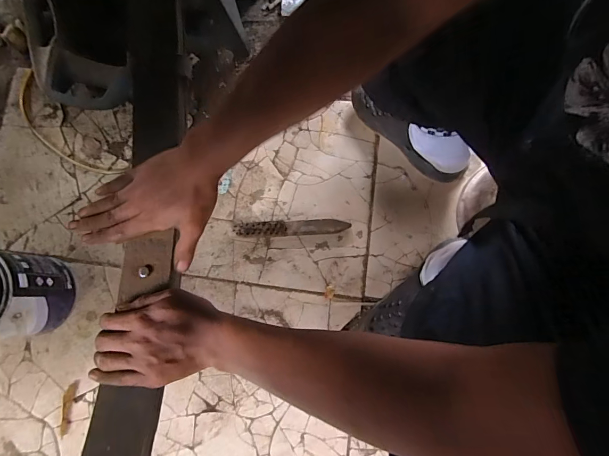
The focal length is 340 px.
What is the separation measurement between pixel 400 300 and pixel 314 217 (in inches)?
8.68

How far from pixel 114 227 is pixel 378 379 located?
1.127 ft

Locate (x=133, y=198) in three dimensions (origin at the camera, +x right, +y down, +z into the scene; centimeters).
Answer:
(-20.5, -3.6, 40.6)

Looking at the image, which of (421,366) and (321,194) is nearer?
(421,366)

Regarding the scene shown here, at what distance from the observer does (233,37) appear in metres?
0.74

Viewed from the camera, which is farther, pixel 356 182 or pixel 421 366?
pixel 356 182

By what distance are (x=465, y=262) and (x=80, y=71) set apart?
2.507ft

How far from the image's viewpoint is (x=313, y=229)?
2.123ft

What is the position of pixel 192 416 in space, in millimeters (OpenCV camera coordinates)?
(-200, 337, 606)

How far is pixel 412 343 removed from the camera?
26.8cm

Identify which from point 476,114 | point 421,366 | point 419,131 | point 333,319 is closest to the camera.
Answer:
point 421,366

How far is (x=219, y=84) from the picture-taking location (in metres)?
0.74

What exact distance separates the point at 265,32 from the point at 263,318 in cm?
61.9

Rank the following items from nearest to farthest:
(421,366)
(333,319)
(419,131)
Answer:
(421,366) → (419,131) → (333,319)

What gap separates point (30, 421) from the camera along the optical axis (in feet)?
1.94

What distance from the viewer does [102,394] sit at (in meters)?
0.36

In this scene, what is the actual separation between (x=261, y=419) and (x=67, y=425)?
0.34m

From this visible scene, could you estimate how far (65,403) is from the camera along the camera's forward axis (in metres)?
0.60

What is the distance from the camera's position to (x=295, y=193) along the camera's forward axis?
685 millimetres

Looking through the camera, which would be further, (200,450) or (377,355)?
(200,450)

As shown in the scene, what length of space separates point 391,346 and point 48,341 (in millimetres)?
658

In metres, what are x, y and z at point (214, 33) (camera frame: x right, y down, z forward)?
(-0.192, -0.417, 0.730)

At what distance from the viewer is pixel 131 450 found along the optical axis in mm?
347
